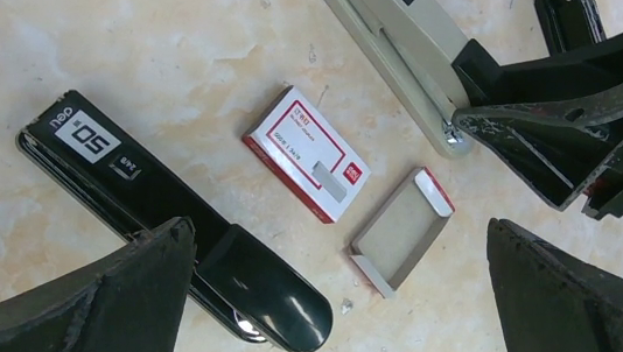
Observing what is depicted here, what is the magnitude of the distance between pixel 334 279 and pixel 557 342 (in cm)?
19.4

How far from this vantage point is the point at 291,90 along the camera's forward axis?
0.864 ft

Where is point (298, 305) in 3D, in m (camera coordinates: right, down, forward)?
(-0.005, 0.054, 0.211)

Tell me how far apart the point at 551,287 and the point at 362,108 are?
209mm

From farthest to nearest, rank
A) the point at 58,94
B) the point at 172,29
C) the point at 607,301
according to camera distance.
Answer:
the point at 172,29
the point at 58,94
the point at 607,301

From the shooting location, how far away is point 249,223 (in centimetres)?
26.5

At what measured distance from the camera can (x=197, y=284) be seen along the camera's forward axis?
9.05 inches

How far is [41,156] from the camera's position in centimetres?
20.9

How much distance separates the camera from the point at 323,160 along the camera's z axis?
27.3cm

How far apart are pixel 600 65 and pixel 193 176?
0.21 meters

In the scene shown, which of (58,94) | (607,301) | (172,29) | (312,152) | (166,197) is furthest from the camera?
(312,152)

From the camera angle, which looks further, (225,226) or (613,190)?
(613,190)

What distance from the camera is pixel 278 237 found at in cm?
27.2

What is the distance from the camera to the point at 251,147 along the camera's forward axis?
26.1 cm

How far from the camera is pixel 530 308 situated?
114 millimetres

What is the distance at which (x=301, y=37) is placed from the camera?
28.2cm

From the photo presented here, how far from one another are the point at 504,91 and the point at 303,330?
17.3 cm

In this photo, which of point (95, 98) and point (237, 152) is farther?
point (237, 152)

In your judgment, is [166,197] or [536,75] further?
[536,75]

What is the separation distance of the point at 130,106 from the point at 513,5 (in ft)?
0.95

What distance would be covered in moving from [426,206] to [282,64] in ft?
0.42

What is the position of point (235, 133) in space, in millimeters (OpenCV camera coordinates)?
(-39, -22, 262)

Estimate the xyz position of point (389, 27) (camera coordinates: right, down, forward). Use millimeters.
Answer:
(44, -85, 284)
